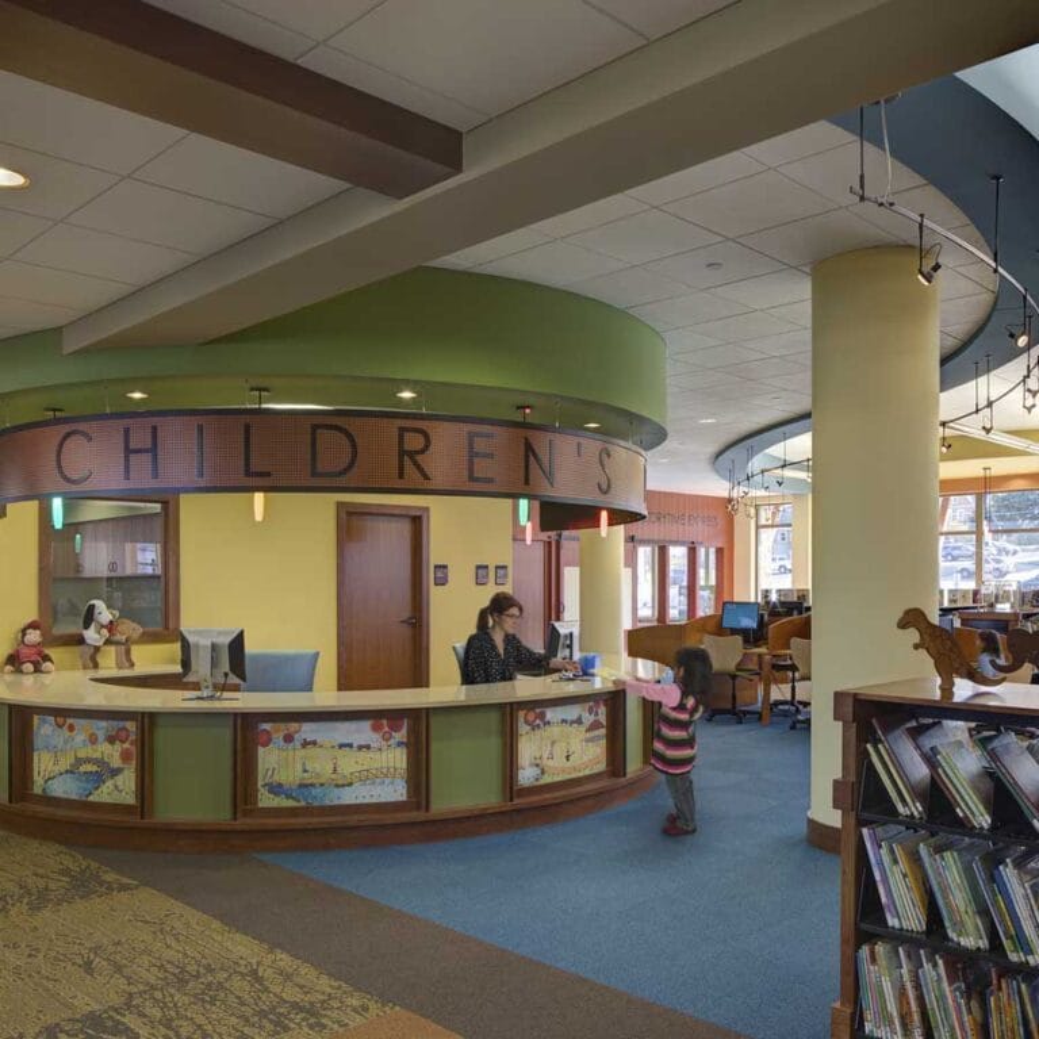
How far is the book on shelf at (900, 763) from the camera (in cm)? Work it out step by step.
Opposite edges: (882, 720), (921, 819)
Real size ≈ 33.9 cm
Size in the image = √((921 - 882)² + (819 - 720)²) = 106 px
Focal length ≈ 1010 px
Distance = focal length · real size / size in the image = 1010 · 33.9 / 106 = 323.0 cm
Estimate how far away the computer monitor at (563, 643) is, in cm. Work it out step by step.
Opposite edges: (561, 620), (561, 660)
Real size ≈ 29.1 cm
Size in the image = 660 - 620 = 40 px
Distance = focal length · real size / size in the image = 1010 · 29.1 / 40 = 734.8 cm
